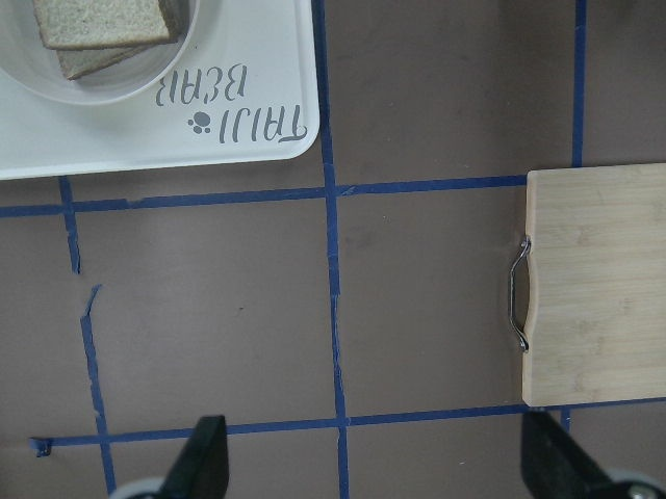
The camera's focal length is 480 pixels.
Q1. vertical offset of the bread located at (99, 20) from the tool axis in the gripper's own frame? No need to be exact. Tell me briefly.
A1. That's 22 cm up, gripper frame.

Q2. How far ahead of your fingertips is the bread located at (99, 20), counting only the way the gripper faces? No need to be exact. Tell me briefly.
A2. I'd say 25 cm.

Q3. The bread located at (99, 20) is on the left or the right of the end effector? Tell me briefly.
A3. My answer: left.

